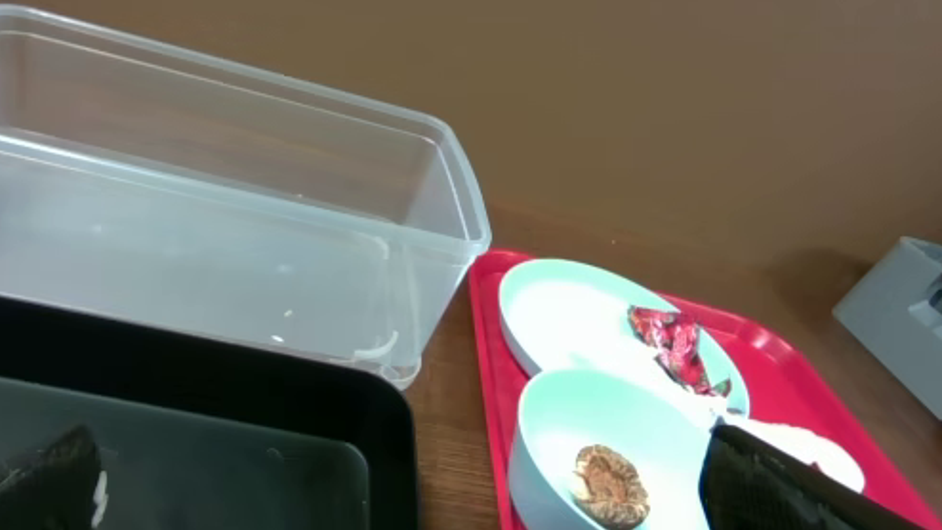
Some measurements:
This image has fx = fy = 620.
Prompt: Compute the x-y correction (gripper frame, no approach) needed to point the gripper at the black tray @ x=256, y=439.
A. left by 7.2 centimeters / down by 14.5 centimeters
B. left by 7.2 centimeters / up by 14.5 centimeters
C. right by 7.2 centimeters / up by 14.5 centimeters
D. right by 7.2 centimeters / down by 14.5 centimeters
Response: A

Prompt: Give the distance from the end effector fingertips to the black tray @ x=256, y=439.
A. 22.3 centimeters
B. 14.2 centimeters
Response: A

